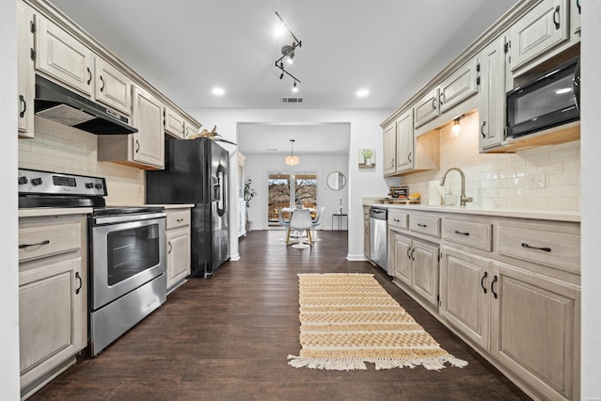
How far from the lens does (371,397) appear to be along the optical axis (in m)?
1.30

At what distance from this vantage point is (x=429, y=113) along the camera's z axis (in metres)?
2.88

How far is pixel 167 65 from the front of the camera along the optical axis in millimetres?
2929

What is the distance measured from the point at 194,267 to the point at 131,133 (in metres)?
1.65

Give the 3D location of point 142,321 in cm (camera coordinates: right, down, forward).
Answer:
(-124, 95, 208)

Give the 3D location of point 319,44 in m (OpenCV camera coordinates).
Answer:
(0.18, -1.50, 2.55)

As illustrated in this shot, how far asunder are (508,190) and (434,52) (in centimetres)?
154

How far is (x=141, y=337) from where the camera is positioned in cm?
184

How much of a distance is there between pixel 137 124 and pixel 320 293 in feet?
8.07

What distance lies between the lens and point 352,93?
3669 mm

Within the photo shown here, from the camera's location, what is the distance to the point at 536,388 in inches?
48.3

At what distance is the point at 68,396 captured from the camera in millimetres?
1309

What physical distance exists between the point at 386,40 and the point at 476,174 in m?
1.52

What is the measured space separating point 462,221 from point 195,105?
12.9 ft

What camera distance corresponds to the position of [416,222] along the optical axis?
2.46 meters

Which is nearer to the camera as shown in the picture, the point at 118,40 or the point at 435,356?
the point at 435,356

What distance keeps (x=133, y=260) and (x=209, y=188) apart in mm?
1417

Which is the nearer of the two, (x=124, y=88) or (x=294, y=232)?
(x=124, y=88)

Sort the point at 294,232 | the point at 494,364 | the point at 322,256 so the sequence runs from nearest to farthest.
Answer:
the point at 494,364, the point at 322,256, the point at 294,232

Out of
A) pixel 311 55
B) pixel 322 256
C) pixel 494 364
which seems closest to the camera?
pixel 494 364

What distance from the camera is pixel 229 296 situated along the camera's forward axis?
2.59 meters

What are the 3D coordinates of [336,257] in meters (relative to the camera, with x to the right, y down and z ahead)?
(0.59, 0.94, 4.37)

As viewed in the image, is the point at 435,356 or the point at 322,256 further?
the point at 322,256
